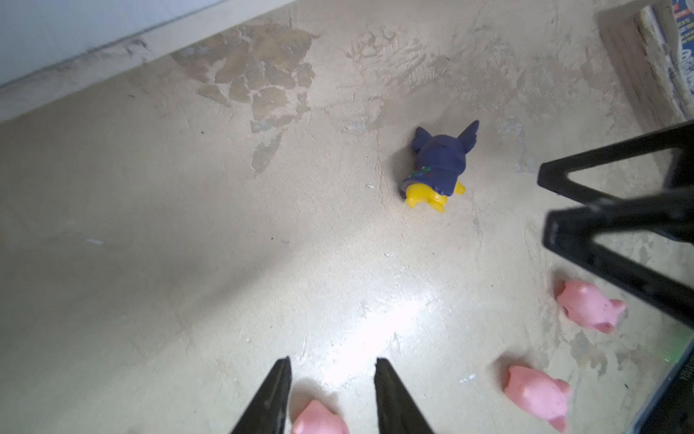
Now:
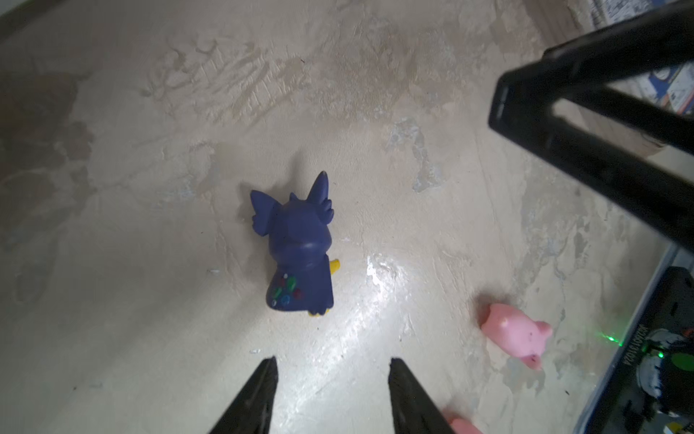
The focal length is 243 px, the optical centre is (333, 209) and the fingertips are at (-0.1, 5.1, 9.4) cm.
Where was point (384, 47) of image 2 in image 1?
[503, 63]
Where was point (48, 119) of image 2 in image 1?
[292, 57]
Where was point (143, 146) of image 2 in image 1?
[342, 89]
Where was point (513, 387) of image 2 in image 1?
[579, 362]
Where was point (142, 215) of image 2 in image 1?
[333, 134]
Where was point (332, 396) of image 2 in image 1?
[437, 311]
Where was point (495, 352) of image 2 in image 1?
[566, 325]
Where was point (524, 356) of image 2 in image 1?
[599, 322]
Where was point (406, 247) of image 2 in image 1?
[504, 213]
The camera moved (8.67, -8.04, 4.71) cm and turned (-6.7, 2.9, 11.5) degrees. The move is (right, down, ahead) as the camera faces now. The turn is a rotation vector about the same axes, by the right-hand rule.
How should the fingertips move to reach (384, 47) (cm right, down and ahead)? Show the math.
Match in image 1: (503, 63)
Lens distortion: small
With the camera's turn undone = (503, 63) rotated by (6.7, -2.9, -11.5) degrees = (463, -6)
Shift in x = 463 - 384 = 79 px
Pixels from centre = 463 - 333 = 130 px
Depth = (focal length * move right - pixels from centre * move ahead) / shift = (243 * 8.67 - 130 * 4.71) / 79 = (2106.81 - 612.3) / 79 = 1494.51 / 79 = 18.9 cm
Right of the camera ≈ 4.0 cm
Down from the camera ≈ -11.7 cm
Offset = (right, down, depth) - fingertips = (4.0, -11.7, 18.9) - (-0.1, 5.1, 9.4) = (4.1, -16.8, 9.5) cm
Between the fingers? no
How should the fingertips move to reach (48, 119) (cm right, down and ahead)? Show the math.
Match in image 1: (292, 57)
Lens distortion: small
With the camera's turn undone = (292, 57) rotated by (6.7, -2.9, -11.5) degrees = (240, 26)
Shift in x = 240 - 48 = 192 px
Pixels from centre = 240 - 333 = -93 px
Depth = (focal length * move right - pixels from centre * move ahead) / shift = (243 * 8.67 - (-93) * 4.71) / 192 = (2106.81 - (-438.03)) / 192 = 2544.84 / 192 = 13.3 cm
Right of the camera ≈ -15.6 cm
Down from the camera ≈ -4.6 cm
Offset = (right, down, depth) - fingertips = (-15.6, -4.6, 13.3) - (-0.1, 5.1, 9.4) = (-15.5, -9.7, 3.9) cm
Between the fingers? no
